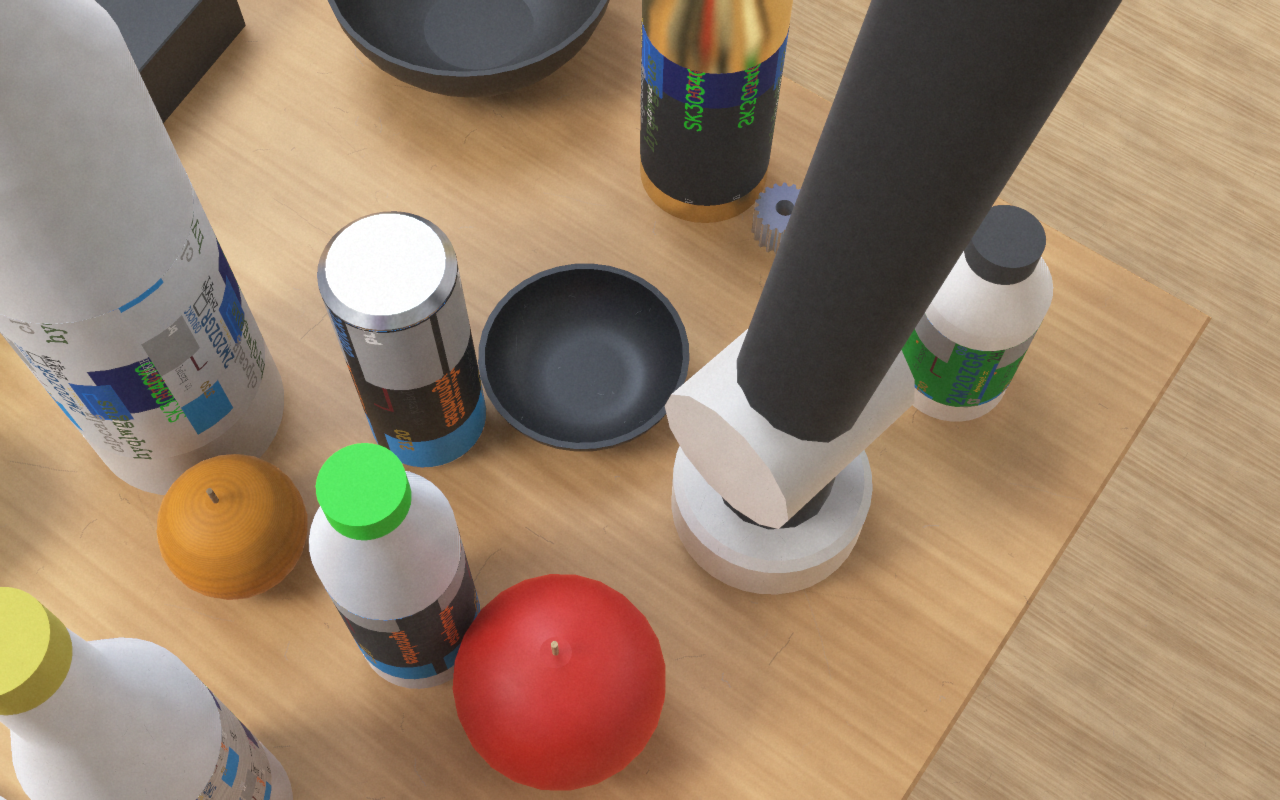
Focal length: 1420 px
Operator: The bowl at (583, 356) is how far from the camera, in cm? Reply in plain English.
Robot: I'd say 66.7 centimeters.
Operator: How far is the can at (405, 335) from me, looking through this camera, in cm? Reply in plain English.
Robot: The depth is 53.4 centimeters.
Operator: Compute the depth of the surface at (535, 541) in camera coordinates. [cm] Reply in plain English.
Robot: I'd estimate 63.0 centimeters.
